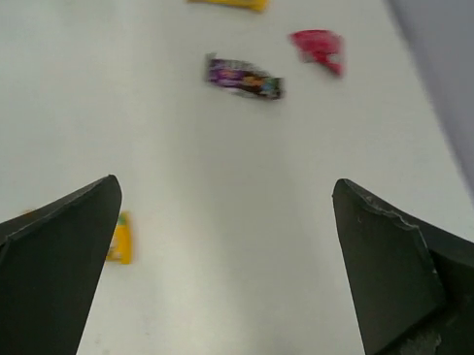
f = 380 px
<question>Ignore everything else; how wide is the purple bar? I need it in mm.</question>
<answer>45 mm</answer>
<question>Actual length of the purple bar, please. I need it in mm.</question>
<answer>119 mm</answer>
